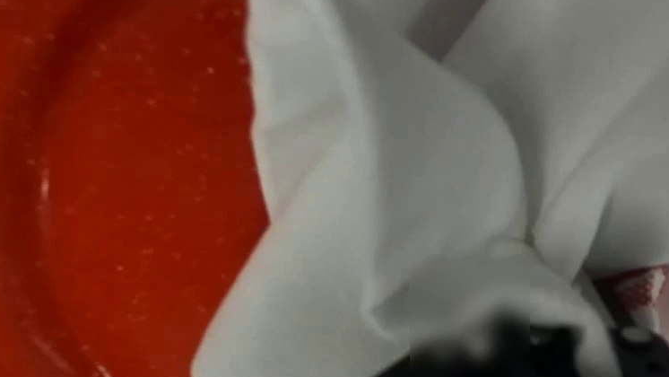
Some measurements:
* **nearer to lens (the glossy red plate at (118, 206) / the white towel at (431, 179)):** The white towel
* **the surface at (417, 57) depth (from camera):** 155 millimetres
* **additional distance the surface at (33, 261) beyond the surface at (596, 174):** 38 millimetres
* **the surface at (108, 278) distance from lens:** 194 millimetres
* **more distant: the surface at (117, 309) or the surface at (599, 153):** The surface at (117, 309)
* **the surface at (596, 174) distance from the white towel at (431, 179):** 40 millimetres
